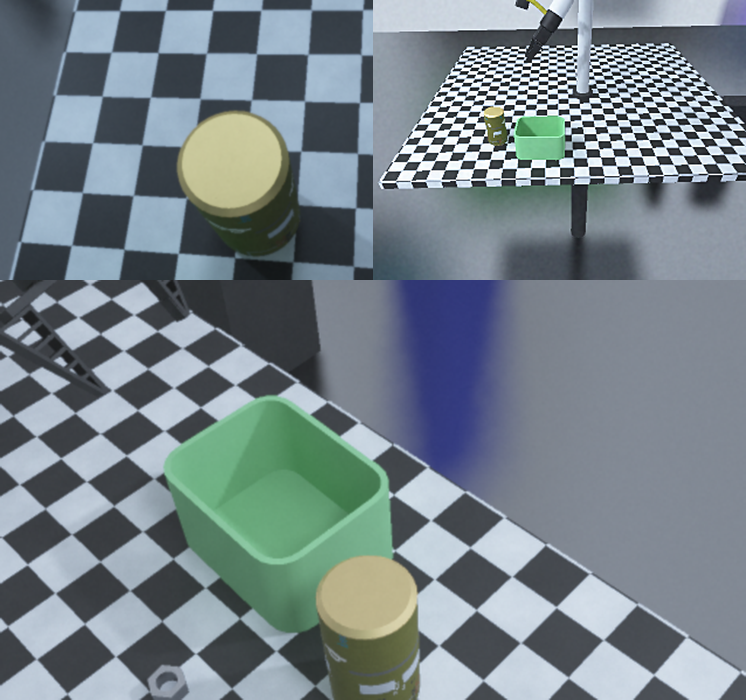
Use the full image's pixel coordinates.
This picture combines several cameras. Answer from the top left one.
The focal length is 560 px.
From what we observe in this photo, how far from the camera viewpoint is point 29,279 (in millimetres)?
459

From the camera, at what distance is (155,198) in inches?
18.09

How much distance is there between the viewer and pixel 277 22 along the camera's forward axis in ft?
1.629

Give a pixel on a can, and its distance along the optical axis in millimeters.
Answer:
[241, 181], 317 millimeters

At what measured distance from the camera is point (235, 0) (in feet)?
1.692

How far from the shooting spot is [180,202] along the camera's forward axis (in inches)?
17.82
